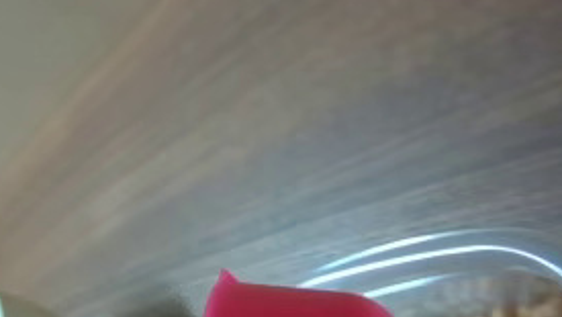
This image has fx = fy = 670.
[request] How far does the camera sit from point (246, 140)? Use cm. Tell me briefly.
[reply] From where the picture was taken, point (246, 140) is about 40.7cm away.
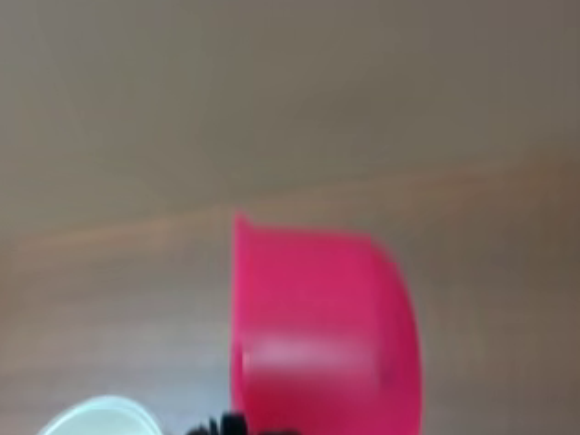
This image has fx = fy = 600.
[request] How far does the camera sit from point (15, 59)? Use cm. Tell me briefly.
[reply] From where the picture was taken, point (15, 59) is about 50.7cm away.
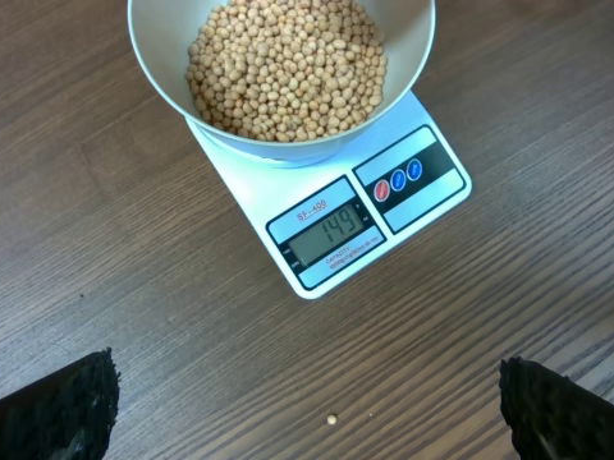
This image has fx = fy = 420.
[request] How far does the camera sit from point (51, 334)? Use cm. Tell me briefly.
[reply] From where the picture was taken, point (51, 334) is about 29.2cm away.
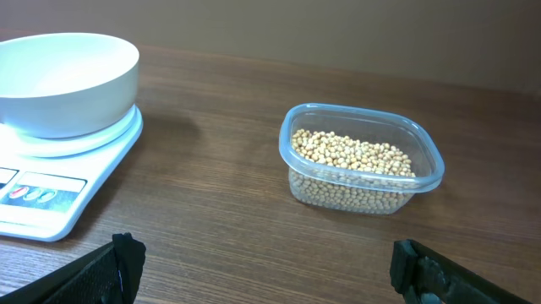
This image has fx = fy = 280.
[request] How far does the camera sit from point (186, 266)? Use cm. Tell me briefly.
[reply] From where the picture was taken, point (186, 266) is about 24.2cm away.
